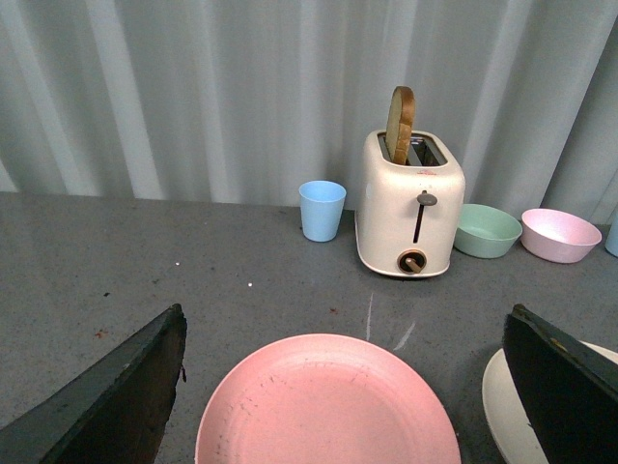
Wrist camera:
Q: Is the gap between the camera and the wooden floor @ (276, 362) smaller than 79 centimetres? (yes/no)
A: Not in frame
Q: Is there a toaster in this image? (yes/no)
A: Yes
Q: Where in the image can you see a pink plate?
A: (328, 405)
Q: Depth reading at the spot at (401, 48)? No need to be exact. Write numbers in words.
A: Sixty-one centimetres
